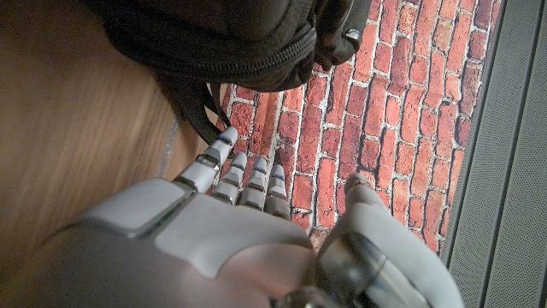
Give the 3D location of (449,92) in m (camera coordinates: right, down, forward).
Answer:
(0.594, -0.215, 0.649)

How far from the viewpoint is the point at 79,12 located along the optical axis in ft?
0.321

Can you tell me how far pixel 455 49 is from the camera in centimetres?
65.3

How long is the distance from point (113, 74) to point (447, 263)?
1.730m

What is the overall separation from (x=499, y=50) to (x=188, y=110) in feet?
6.541

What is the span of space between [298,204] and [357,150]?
0.815 feet

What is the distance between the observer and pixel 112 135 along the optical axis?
0.476 ft

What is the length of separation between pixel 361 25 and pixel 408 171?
21.93 inches

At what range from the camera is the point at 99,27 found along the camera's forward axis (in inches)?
4.35

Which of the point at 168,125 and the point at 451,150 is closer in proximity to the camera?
the point at 168,125

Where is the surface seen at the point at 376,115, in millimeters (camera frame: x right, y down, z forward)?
(318, -134, 605)

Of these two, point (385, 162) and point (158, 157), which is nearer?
point (158, 157)

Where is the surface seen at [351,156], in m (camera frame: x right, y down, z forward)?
(0.231, -0.013, 0.583)

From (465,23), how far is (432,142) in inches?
15.79

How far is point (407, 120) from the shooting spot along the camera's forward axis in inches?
24.57

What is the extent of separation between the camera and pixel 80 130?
0.118m

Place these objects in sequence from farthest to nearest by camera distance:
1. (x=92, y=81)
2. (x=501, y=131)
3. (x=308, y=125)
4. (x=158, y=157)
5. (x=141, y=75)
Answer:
(x=501, y=131) > (x=308, y=125) > (x=158, y=157) > (x=141, y=75) > (x=92, y=81)

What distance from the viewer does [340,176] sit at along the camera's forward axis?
1.864 feet

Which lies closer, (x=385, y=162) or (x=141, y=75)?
(x=141, y=75)

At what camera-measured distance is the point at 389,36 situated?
621mm

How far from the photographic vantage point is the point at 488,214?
1.079 m

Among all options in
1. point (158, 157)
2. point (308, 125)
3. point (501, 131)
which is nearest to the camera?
point (158, 157)

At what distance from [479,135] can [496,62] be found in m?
0.476
